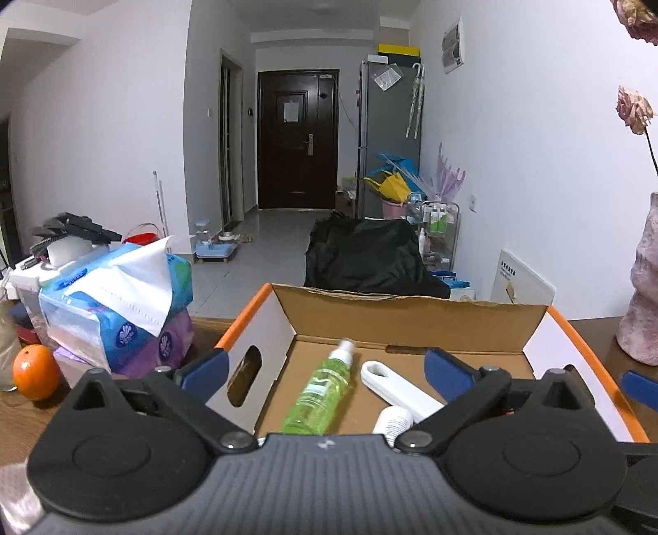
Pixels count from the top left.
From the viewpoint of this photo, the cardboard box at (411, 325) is 32 cm away.
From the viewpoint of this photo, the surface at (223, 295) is 201 cm away.
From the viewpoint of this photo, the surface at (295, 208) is 451 cm away.
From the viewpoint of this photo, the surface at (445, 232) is 170 cm away.
